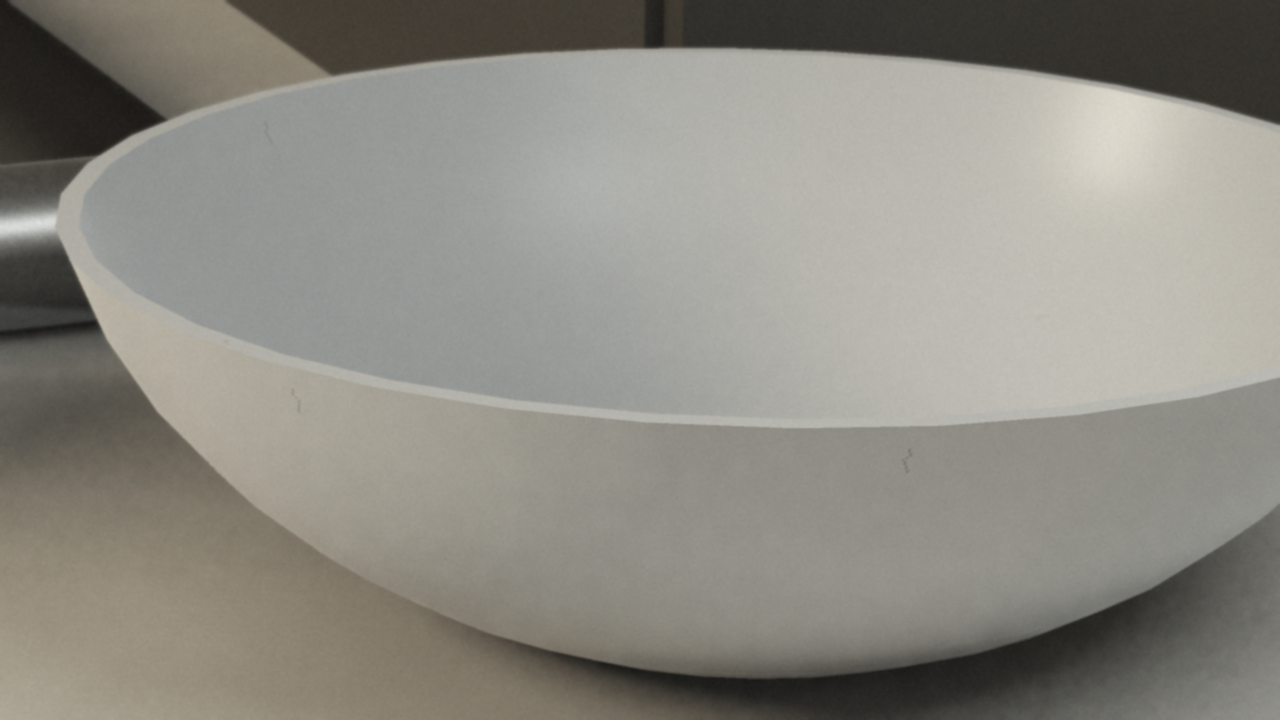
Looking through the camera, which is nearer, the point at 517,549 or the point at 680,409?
the point at 517,549

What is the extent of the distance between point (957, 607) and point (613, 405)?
0.405ft

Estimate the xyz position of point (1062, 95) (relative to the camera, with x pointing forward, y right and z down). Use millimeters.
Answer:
(527, 63, -40)

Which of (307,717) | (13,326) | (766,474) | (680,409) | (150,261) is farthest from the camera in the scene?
(13,326)

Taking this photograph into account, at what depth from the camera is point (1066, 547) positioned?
0.40 metres

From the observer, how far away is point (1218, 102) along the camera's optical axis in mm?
618

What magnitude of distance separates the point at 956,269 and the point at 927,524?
146 millimetres

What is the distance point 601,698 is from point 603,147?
131mm

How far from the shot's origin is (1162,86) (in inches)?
24.10

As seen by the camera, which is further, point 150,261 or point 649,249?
point 649,249

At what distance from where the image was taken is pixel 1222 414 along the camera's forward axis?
0.39m

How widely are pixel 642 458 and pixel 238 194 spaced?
14.0 cm

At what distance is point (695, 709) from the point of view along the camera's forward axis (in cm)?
42.6

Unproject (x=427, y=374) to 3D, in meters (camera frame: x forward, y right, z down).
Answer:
(0.507, -0.031, 0.002)

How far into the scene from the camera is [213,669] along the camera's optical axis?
1.428 ft

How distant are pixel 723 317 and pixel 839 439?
15.5 cm

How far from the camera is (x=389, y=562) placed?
1.350ft

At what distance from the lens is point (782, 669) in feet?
1.38

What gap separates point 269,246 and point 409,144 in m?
0.03

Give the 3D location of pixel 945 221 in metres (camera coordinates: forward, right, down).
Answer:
(0.530, 0.046, -0.021)

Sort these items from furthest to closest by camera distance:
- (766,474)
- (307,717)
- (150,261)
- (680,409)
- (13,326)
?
1. (13,326)
2. (680,409)
3. (150,261)
4. (307,717)
5. (766,474)

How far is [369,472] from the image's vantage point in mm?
394

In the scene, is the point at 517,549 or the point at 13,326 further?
the point at 13,326
